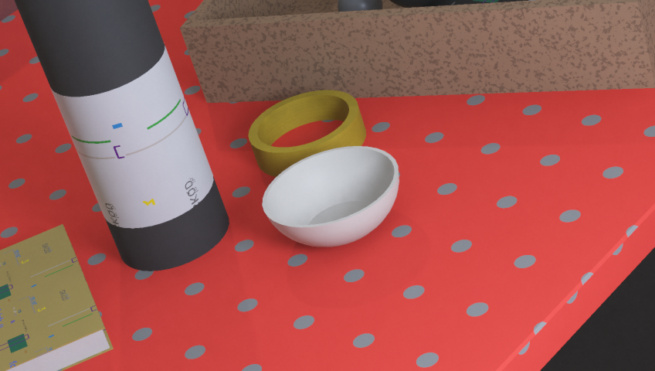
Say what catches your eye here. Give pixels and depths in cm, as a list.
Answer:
- bowl (333,195): 133.3 cm

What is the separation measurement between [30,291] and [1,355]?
0.075m

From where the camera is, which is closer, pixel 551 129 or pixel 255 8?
pixel 551 129

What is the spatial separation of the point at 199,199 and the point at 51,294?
129 millimetres

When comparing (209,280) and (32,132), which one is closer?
(209,280)

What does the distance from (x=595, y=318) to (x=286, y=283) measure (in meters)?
1.018

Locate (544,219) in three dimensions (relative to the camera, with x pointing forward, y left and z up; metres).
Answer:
(1.245, -0.152, -0.024)

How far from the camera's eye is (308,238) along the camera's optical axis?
4.139 ft

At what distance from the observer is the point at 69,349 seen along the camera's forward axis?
125.0 centimetres

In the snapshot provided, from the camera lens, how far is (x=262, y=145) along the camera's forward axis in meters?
1.396

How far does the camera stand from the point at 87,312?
1272 mm

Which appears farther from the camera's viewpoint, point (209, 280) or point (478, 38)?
point (478, 38)

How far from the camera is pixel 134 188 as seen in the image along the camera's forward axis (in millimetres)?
1291

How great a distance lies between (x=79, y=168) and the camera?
59.09 inches

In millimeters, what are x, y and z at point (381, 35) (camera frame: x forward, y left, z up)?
(1422, -44, 120)

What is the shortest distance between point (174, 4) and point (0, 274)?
463 millimetres

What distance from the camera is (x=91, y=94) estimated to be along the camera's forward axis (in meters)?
1.251

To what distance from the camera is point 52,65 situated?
1249 millimetres
